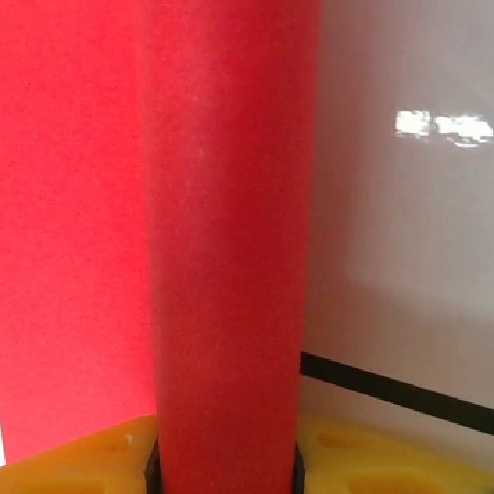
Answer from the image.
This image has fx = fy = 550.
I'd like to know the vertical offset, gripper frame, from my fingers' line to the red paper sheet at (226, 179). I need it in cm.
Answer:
Up: 5.4 centimetres
